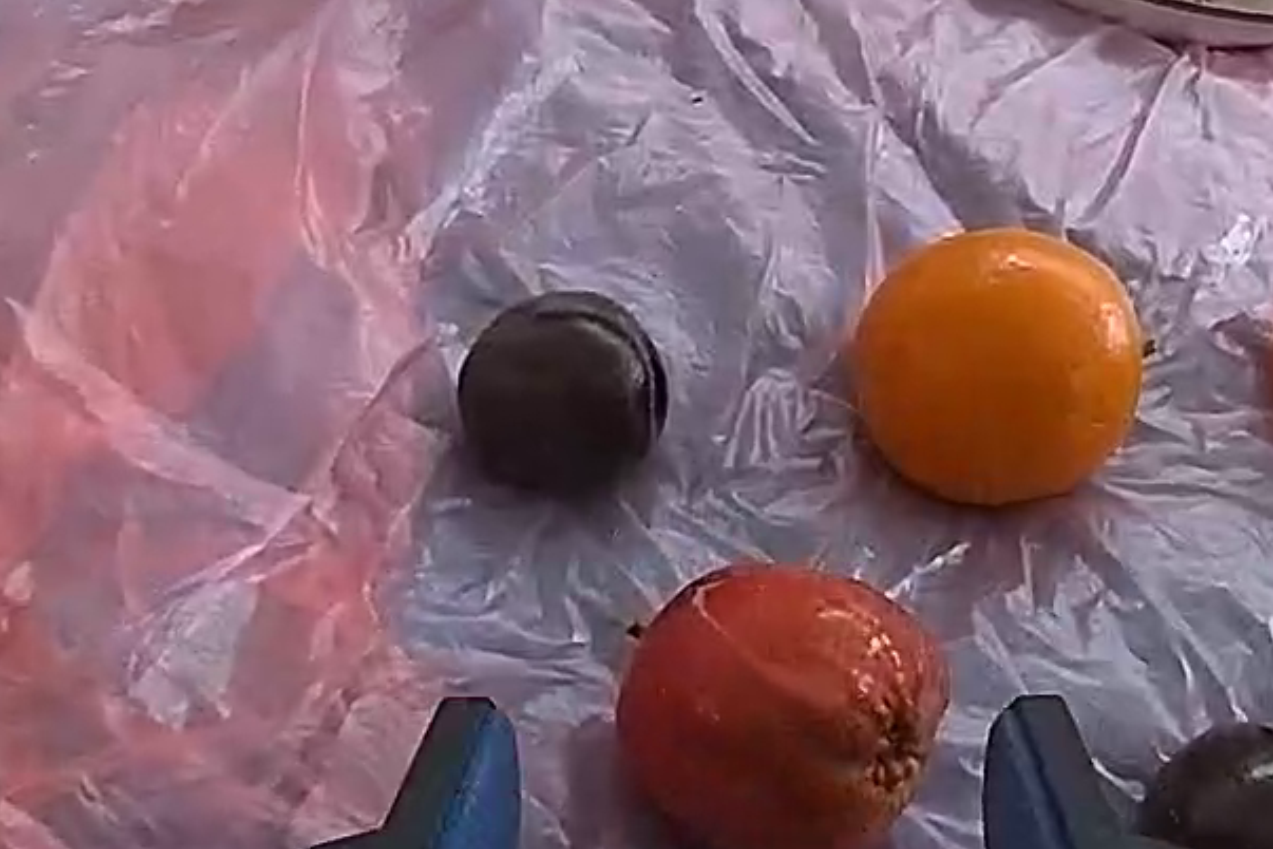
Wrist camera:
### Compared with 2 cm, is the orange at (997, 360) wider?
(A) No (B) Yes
B

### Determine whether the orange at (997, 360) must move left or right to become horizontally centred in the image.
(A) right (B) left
B

